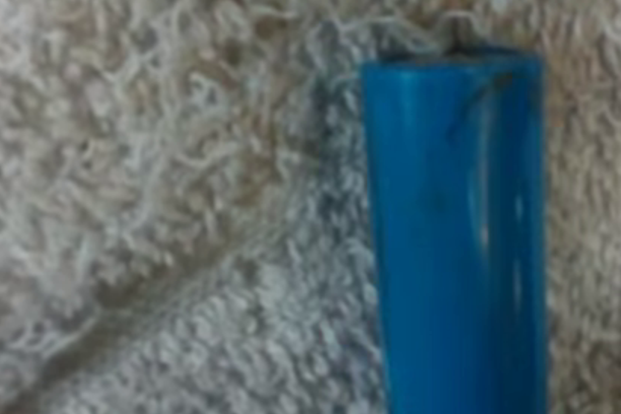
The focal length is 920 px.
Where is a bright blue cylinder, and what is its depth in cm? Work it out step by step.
Position in the image: (461, 310)
Endpoints: (381, 331), (544, 327)
Size in pixels = √((544 − 381)² + (331 − 327)²) = 163 px
True size ≈ 1.5 cm
Distance = focal length × true size / size in pixels = 920 × 1.5 / 163 = 8.5 cm
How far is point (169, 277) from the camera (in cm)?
10.7
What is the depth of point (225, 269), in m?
0.106
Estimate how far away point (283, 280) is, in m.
0.107
